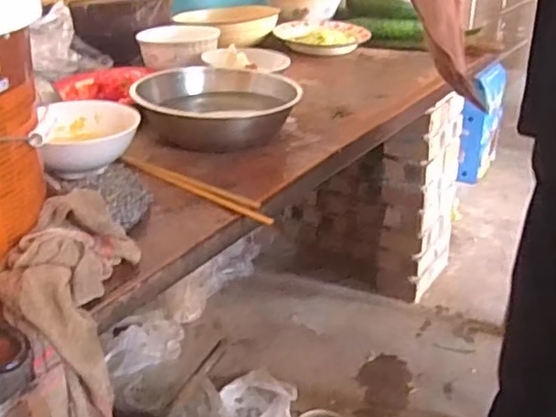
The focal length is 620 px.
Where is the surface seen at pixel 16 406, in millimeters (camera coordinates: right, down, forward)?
(-260, 197, 605)

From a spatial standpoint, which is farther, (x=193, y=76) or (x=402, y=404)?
(x=402, y=404)

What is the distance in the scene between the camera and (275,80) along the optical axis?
0.916 meters

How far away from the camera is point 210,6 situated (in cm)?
146.1

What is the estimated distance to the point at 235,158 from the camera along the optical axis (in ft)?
2.735

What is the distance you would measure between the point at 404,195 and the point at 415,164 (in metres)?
0.086

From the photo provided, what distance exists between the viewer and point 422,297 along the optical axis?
165.4 cm

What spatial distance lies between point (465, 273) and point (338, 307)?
16.44 inches

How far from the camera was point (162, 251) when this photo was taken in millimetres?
641

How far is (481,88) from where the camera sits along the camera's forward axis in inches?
90.04

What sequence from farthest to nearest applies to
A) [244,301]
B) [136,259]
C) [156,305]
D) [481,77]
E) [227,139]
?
[481,77] > [244,301] > [156,305] > [227,139] > [136,259]

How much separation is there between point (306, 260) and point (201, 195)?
1.173 metres

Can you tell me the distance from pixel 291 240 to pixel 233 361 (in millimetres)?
581

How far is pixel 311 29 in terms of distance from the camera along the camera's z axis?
138.1cm

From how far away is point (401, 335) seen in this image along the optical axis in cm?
149.8

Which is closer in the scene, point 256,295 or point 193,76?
point 193,76

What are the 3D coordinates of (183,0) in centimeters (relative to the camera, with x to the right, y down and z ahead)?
(-22.0, -48.4, 143.7)

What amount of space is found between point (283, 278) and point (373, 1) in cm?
75.9

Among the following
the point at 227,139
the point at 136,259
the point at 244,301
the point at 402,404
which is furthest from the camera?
the point at 244,301

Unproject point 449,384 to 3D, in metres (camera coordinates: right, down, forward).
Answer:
(0.370, 0.381, 1.370)

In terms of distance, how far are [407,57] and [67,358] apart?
1.017 m

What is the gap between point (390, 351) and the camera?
146.0 centimetres

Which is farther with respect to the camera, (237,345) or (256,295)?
(256,295)
